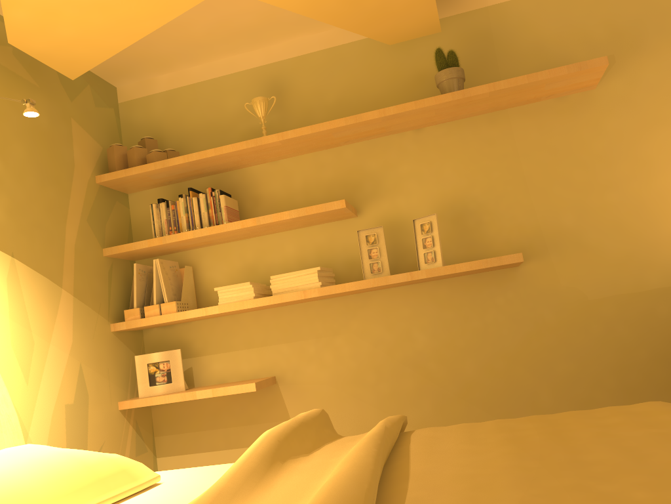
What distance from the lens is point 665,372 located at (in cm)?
268

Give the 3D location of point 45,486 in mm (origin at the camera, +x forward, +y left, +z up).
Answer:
(1465, 731, -591)

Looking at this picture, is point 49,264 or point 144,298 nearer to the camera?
point 49,264

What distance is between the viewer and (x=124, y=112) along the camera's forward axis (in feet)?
11.4

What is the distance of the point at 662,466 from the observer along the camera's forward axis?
1.06m

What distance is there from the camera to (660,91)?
110 inches

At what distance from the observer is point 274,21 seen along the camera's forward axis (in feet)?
10.0

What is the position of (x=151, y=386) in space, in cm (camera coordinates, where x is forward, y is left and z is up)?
(301, 95, -70)

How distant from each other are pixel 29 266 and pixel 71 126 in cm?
85

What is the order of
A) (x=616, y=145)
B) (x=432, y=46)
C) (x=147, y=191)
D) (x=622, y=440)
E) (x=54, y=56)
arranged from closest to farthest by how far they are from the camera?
(x=622, y=440) < (x=54, y=56) < (x=616, y=145) < (x=432, y=46) < (x=147, y=191)

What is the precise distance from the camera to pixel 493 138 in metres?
2.96

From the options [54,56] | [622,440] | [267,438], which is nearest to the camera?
[622,440]

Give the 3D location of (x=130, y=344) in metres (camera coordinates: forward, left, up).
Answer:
(3.17, 1.12, -0.50)

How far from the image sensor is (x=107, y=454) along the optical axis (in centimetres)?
170

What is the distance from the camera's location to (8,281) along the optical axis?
2.40m

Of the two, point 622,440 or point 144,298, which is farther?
point 144,298

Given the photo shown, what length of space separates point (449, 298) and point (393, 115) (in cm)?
95

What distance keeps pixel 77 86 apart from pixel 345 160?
1490mm

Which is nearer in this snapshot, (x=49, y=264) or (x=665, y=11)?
(x=49, y=264)

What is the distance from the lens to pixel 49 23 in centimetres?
235

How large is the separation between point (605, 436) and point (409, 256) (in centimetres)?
173

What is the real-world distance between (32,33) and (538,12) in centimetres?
239

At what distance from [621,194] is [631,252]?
0.28 meters
